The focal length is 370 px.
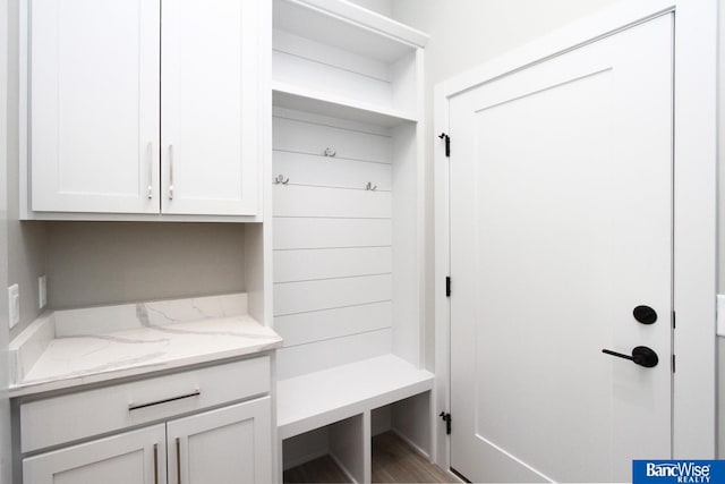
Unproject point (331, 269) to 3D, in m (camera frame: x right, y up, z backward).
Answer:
(-0.18, -0.15, -2.07)

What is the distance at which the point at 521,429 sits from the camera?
63.2 inches

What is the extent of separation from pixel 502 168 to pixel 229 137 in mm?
1169

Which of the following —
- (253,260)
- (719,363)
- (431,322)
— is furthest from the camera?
(431,322)

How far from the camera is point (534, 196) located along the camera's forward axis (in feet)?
5.00

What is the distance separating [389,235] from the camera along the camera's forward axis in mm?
2271

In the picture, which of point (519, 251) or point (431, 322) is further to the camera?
point (431, 322)

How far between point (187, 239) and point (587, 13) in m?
1.86

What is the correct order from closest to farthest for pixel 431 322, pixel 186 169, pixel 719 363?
pixel 719 363, pixel 186 169, pixel 431 322

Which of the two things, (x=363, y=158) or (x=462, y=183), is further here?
(x=363, y=158)

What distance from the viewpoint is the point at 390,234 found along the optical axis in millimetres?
2277

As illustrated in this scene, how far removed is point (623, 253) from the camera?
1264 mm

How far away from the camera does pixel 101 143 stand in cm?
123

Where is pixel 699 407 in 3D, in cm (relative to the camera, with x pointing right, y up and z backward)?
(101, -50, -110)

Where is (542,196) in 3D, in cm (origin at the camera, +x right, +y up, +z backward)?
(74, 19, -150)

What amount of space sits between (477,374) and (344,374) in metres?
0.70

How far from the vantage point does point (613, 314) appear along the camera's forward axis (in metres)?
1.30

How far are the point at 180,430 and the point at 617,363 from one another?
60.3 inches

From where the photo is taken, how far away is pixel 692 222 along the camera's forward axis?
1095 mm

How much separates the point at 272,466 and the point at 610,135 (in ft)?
5.79

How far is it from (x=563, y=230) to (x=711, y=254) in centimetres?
44

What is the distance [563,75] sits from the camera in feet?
4.62

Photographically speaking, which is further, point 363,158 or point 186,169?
point 363,158
